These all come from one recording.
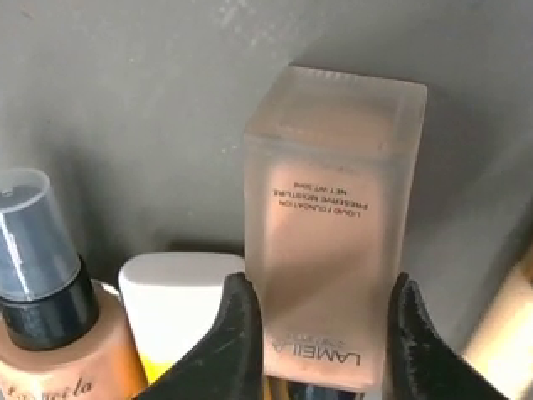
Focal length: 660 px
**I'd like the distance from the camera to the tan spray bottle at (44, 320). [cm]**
16 cm

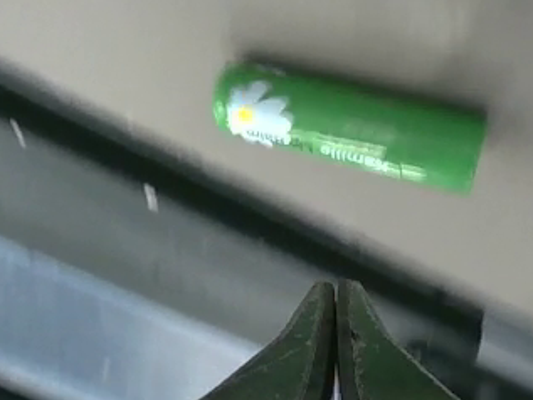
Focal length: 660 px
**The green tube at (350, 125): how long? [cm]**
7 cm

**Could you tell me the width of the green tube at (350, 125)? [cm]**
2 cm

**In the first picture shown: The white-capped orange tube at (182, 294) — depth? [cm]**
17 cm

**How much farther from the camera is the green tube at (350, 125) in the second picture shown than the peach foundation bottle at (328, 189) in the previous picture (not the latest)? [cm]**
5 cm

